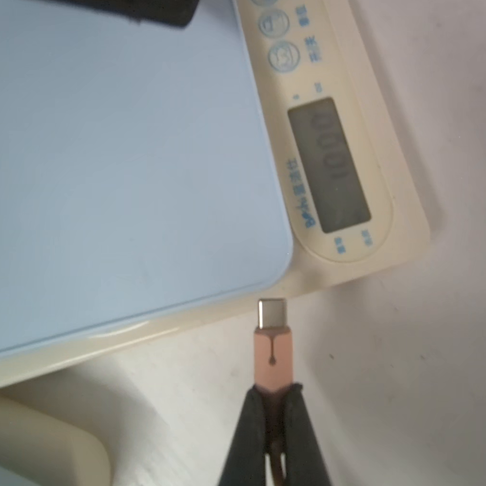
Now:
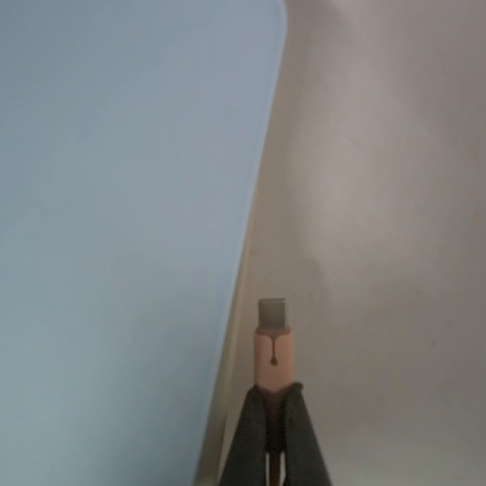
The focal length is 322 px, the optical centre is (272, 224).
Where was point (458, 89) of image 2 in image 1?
out of view
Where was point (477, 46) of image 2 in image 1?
out of view
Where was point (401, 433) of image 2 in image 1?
out of view
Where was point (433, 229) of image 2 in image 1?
out of view
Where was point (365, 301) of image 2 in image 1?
out of view
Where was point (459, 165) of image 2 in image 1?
out of view
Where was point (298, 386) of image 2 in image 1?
on the gripper
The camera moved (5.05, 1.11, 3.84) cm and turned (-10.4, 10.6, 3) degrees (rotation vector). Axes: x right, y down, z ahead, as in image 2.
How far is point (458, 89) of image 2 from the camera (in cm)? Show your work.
In image 1: out of view, so can't triangulate
Depth by eye ≈ 11.4 cm
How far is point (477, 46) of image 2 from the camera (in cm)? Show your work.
In image 1: out of view, so can't triangulate
Depth by eye ≈ 11.5 cm
